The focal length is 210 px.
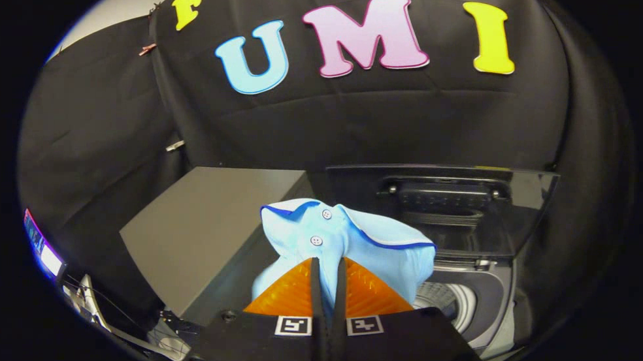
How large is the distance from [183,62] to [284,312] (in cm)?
115.8

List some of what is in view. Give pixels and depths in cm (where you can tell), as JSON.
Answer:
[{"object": "dark grey top-loading washing machine", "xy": [489, 310]}, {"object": "black cloth wall", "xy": [103, 127]}, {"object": "drum", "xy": [453, 303]}, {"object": "plain grey box-shaped block", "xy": [201, 225], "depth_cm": 29.0}]

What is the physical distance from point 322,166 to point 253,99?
0.431 meters

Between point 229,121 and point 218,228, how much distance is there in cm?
76.4

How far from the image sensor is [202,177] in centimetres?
44.5

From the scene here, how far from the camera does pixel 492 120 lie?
0.548 metres

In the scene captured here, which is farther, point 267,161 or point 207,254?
point 267,161

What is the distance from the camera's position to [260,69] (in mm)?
687

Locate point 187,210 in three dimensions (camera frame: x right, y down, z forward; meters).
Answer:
(-0.250, 0.065, 0.339)

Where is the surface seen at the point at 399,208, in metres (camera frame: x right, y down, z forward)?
(0.133, 0.056, 0.347)

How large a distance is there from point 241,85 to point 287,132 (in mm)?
306

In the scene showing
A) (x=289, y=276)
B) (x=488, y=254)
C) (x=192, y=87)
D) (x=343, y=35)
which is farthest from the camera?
(x=192, y=87)

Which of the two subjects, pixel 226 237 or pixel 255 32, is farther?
pixel 255 32

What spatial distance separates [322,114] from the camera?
754 millimetres

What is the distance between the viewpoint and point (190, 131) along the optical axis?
951 millimetres

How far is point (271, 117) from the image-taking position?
0.814 metres

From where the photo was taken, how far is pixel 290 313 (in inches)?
3.02

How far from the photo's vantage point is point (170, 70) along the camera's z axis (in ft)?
2.473
